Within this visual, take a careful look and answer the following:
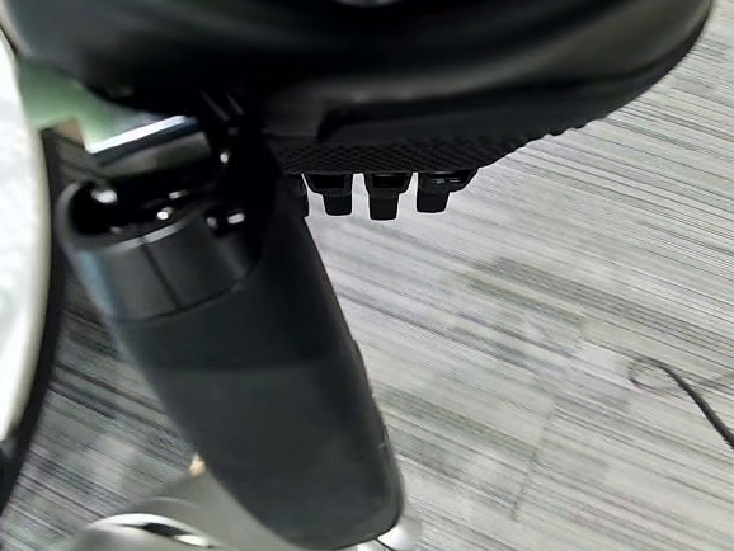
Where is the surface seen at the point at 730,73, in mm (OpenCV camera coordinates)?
(609, -339, 654)

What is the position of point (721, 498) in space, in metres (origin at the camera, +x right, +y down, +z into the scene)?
(0.508, 0.320, 0.535)

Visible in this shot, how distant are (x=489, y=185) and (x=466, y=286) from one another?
17.4 cm

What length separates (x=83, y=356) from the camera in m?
0.651

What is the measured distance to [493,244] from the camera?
63.0cm

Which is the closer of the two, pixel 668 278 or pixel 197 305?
pixel 197 305

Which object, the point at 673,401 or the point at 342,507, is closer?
the point at 342,507

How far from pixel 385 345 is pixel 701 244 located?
51.6 cm

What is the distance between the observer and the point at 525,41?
48mm

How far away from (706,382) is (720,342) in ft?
0.213

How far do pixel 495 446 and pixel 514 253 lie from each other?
0.303 meters

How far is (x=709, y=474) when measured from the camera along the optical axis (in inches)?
21.35

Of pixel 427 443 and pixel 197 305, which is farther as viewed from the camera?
pixel 427 443

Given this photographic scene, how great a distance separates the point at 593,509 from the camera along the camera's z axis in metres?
0.548

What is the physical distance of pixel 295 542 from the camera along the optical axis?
0.087 meters

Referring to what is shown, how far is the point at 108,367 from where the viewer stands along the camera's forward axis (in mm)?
643

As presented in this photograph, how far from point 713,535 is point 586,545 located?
0.586 feet

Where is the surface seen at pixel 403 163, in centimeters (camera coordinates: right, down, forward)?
(0.7, -2.2, 7.6)

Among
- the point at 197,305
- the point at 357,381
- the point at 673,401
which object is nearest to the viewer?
the point at 197,305

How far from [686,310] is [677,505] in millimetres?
285

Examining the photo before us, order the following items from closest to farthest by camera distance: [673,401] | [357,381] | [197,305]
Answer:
[197,305], [357,381], [673,401]

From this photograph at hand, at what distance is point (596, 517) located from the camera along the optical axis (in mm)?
546

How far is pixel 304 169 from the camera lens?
76mm
